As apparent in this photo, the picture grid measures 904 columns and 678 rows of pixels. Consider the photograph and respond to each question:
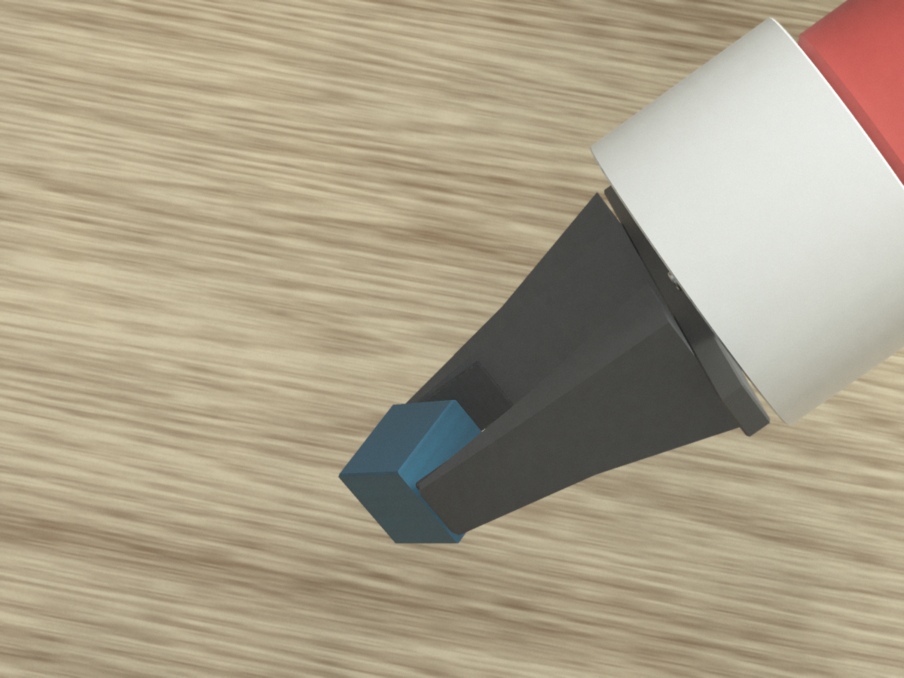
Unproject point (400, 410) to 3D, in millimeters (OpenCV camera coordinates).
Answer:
(-12, 17, 538)

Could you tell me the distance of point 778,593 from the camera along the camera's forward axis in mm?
734

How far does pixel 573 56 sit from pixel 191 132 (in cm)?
14.3

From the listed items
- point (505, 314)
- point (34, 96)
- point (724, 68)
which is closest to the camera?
point (724, 68)

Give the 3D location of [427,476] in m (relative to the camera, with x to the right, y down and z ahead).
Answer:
(-0.005, 0.031, 0.514)

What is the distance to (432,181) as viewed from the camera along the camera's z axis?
0.812 metres

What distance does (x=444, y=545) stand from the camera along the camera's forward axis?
2.422ft

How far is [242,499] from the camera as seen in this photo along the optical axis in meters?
0.744

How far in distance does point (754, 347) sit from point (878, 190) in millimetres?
42

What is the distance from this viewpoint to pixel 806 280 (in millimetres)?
484

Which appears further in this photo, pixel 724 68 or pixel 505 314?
pixel 505 314

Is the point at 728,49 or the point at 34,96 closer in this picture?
the point at 728,49

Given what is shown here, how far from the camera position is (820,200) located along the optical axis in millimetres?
481

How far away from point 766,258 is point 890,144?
36 millimetres

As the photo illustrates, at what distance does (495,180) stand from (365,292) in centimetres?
6.6

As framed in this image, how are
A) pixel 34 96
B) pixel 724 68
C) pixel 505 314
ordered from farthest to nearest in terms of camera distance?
pixel 34 96
pixel 505 314
pixel 724 68

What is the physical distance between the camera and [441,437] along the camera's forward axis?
52.3cm

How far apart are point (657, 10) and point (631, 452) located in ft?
1.265

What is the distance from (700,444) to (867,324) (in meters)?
0.271

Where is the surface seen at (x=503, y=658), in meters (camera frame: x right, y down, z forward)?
(0.016, 0.100, 0.719)

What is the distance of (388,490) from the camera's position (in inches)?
20.61

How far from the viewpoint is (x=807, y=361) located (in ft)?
1.620

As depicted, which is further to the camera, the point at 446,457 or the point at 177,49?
the point at 177,49
